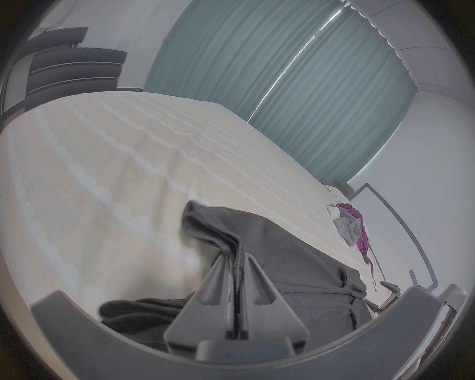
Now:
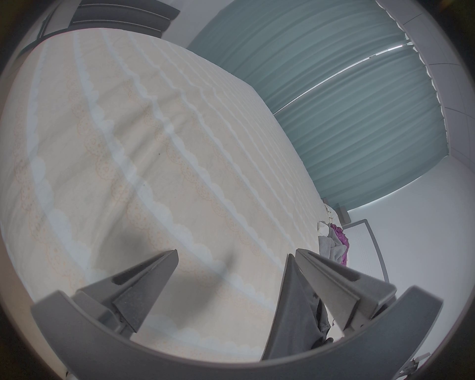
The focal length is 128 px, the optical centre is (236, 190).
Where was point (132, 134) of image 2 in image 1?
[169, 219]
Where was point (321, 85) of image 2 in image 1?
[281, 79]
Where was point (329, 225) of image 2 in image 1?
[337, 205]
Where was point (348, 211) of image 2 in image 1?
[348, 182]
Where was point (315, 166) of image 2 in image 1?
[302, 154]
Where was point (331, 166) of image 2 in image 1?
[316, 149]
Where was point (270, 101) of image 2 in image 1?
[240, 110]
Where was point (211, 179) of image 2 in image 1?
hidden
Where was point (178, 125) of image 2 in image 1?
[196, 187]
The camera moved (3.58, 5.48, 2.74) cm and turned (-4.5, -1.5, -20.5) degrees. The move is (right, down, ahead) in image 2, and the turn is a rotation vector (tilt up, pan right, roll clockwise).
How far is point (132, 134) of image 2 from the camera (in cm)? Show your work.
In image 1: (169, 219)
Lens distortion: too large to triangulate
Depth by eye ≈ 10.9 cm
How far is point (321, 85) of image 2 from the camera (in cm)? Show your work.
In image 1: (281, 79)
Lens distortion: too large to triangulate
Depth by eye ≈ 97.7 cm
